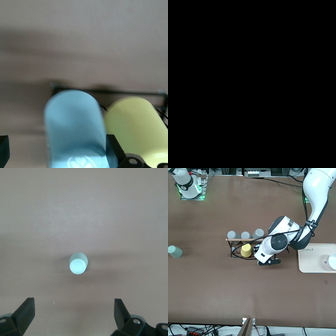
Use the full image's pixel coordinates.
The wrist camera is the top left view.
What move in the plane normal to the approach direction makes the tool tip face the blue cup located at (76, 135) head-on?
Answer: 0.7 inches right and 0.1 inches up in the gripper frame.
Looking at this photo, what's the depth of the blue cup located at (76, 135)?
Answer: Roughly 6.4 inches from the viewpoint.
